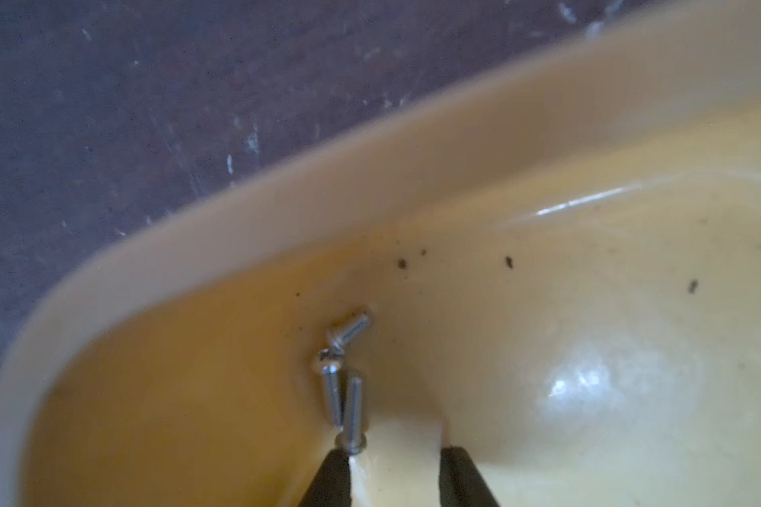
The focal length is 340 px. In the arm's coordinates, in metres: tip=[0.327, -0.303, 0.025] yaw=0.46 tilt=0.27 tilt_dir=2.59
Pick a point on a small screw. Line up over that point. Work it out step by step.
Small screw: at (351, 440)
Going straight down, the gripper lands at: (392, 447)
Offset right in the image ≈ -0.013 m
Offset up in the image ≈ 0.002 m
Image right, in the arm's axes = (cos(yaw), sin(yaw)) = (cos(0.46), sin(0.46)) = (0.896, 0.444)
Image up, in the arm's axes = (-sin(yaw), cos(yaw)) = (-0.444, 0.896)
Move = offset right × image right + offset up × image up = -0.013 × (0.896, 0.444) + 0.002 × (-0.444, 0.896) = (-0.013, -0.004) m
New position = tip + move = (0.327, -0.303) + (-0.013, -0.004) = (0.314, -0.307) m
Distance to move = √((-0.013)² + (-0.004)²) = 0.014 m
Lined up to begin with (within 0.02 m)? 0.014 < 0.02, so yes
